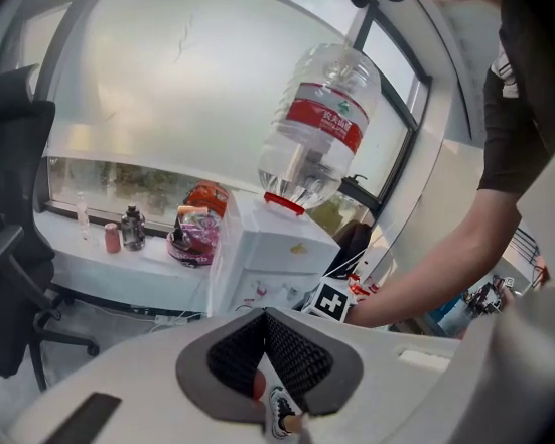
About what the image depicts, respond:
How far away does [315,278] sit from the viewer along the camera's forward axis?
47.0 centimetres

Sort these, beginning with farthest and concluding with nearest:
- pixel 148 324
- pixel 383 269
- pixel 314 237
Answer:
pixel 383 269 > pixel 148 324 > pixel 314 237

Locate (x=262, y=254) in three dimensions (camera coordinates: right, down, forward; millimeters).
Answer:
(-33, 71, 329)

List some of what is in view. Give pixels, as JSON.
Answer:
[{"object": "tabletop", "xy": [117, 265]}, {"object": "water bottle", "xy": [319, 124]}]

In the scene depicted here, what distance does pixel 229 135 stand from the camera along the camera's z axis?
730mm

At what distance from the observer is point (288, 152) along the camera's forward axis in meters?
0.331

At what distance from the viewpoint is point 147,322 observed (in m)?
0.590

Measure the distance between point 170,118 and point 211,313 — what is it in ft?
3.041

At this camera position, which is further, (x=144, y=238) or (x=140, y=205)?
(x=140, y=205)

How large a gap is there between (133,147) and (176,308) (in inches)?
36.19

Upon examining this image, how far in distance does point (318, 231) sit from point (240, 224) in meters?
0.245

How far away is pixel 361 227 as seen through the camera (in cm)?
108.4

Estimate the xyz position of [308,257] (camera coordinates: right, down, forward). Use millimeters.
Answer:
(83, 92, 391)

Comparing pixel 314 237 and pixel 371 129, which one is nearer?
pixel 314 237

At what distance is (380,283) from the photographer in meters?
1.131

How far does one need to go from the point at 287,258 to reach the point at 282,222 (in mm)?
91

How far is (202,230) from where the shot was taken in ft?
2.073

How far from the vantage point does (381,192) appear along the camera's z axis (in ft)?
4.120
